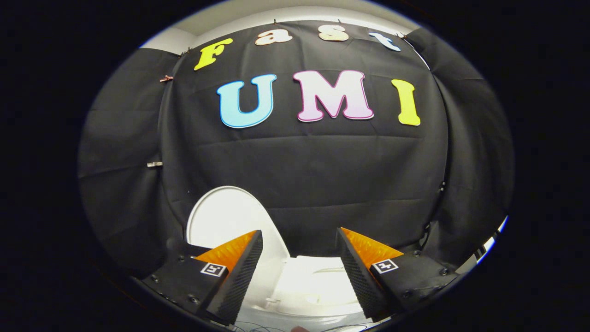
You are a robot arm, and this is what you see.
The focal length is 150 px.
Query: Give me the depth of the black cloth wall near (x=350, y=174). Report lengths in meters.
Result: around 0.682 m
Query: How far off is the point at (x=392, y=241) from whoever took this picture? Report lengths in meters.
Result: around 0.772 m
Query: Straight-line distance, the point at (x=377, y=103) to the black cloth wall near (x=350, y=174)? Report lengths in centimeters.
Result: around 43.4 cm
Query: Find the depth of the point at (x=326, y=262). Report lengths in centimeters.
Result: around 52.0 cm
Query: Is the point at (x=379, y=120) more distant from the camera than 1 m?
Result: no
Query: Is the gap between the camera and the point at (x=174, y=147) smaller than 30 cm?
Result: no
